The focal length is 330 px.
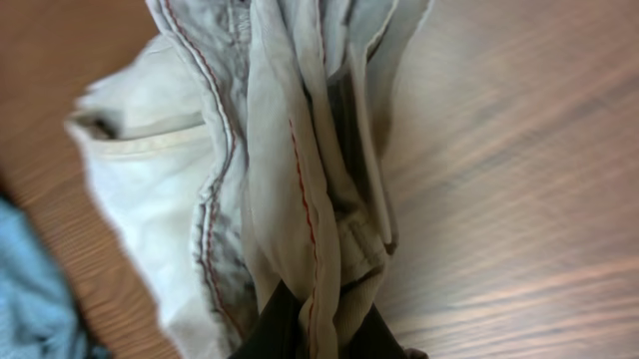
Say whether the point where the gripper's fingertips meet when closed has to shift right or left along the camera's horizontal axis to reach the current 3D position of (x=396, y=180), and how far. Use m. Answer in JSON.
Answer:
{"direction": "right", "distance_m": 0.054}

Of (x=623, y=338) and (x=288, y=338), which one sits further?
(x=623, y=338)

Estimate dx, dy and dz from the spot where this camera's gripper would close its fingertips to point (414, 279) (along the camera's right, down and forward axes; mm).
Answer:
(70, 39, 142)

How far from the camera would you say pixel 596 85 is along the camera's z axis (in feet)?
0.626

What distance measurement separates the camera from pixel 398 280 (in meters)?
0.240

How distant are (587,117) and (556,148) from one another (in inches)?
0.94

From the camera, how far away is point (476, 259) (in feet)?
0.739

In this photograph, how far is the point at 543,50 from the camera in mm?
193

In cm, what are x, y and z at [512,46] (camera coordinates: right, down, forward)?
(11.7, -8.2, 19.6)

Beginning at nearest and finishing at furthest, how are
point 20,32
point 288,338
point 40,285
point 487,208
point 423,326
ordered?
point 288,338, point 487,208, point 423,326, point 20,32, point 40,285

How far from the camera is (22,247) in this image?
0.957 ft

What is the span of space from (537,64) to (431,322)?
189mm

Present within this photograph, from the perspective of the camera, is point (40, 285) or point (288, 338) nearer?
point (288, 338)

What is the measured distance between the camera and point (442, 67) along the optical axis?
0.676ft

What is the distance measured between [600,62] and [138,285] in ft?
1.258

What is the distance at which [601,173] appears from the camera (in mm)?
199

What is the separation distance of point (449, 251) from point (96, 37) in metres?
0.315

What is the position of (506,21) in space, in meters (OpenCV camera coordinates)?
(0.112, -0.096, 0.194)

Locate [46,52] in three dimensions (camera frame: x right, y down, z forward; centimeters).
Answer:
(-22.7, -10.6, 26.5)

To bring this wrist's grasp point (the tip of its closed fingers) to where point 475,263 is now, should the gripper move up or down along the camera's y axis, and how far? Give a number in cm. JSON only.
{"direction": "down", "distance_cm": 2.5}

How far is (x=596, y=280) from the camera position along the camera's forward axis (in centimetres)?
21.2

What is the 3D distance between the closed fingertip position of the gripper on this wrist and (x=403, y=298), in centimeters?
16.9

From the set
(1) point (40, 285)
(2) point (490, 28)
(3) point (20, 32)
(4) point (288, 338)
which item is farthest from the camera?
(1) point (40, 285)

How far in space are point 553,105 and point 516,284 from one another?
0.122m

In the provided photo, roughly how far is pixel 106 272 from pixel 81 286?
0.036 metres

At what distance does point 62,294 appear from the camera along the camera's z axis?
29.3cm

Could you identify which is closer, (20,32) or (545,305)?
(545,305)
